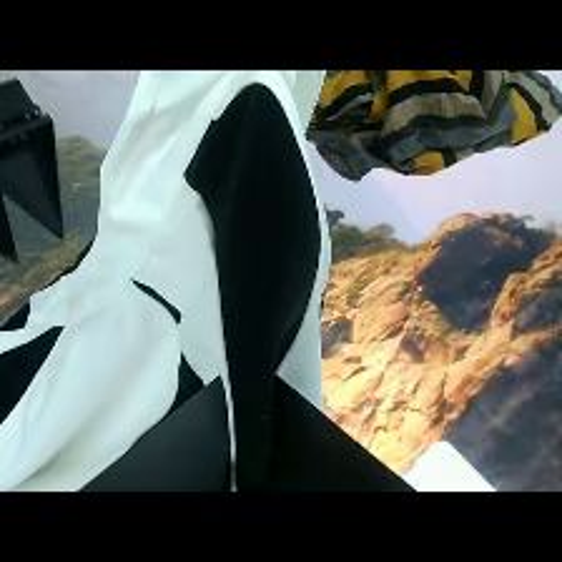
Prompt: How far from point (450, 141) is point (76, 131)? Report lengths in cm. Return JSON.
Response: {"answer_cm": 41.6}

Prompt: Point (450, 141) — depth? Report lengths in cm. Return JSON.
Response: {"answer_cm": 60.5}

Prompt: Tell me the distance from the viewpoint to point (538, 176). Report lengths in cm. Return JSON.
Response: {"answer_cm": 61.2}

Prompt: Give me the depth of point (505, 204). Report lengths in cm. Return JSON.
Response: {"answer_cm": 59.6}

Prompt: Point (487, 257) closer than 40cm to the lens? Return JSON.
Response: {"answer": false}

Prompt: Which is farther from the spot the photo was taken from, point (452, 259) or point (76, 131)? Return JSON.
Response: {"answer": "point (76, 131)"}

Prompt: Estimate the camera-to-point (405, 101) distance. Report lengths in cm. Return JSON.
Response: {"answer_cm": 59.1}

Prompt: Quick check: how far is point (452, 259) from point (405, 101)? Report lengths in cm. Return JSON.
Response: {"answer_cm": 17.1}

